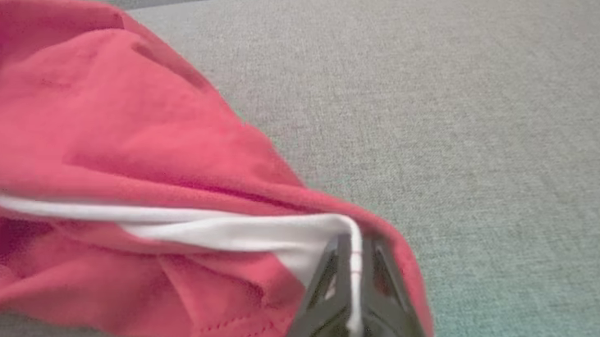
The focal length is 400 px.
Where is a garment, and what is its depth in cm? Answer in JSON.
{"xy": [104, 208], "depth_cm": 11.2}
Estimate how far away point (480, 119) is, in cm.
18.9
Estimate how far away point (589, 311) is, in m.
0.128
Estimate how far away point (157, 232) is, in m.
0.111
